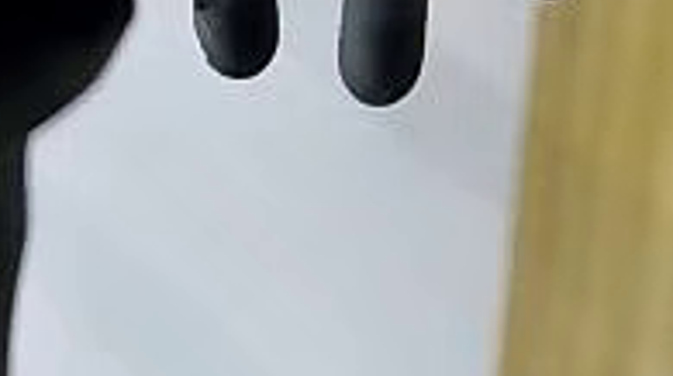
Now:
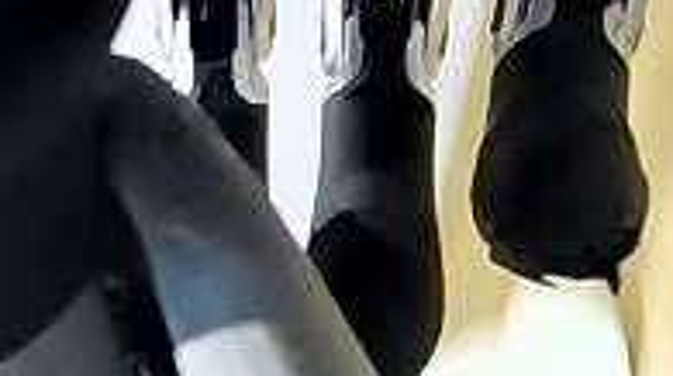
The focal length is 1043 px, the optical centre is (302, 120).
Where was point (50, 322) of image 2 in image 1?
on the gripper
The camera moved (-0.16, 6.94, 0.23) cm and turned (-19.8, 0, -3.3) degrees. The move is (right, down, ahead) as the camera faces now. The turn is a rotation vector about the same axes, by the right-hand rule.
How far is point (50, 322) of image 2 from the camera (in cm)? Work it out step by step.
Same point in image 1: it moves with the camera, so can't triangulate
Depth ≈ 8.5 cm
